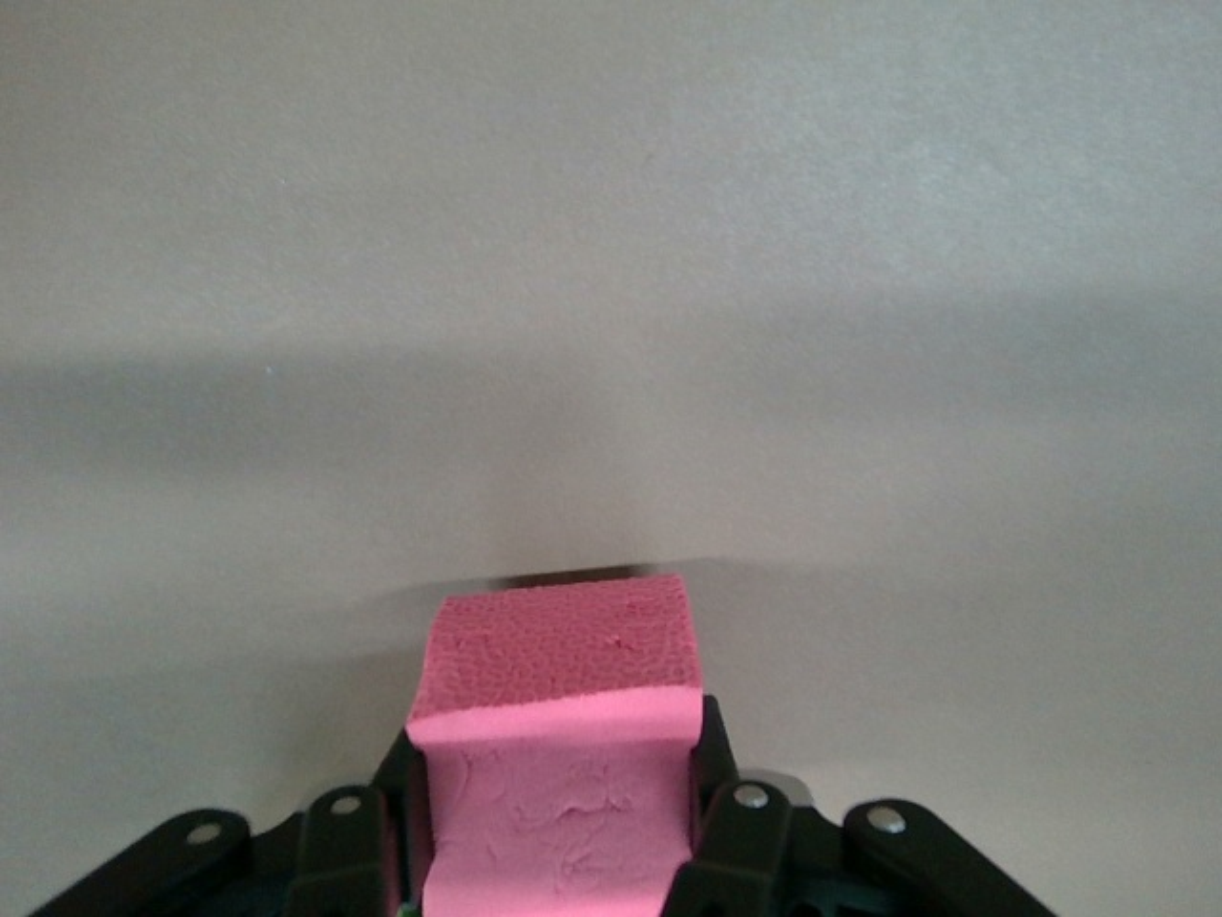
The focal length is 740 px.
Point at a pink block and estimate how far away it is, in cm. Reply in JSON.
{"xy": [554, 725], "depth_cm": 13.0}
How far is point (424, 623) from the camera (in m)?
0.203
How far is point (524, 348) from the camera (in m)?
0.188
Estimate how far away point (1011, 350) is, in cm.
19.3
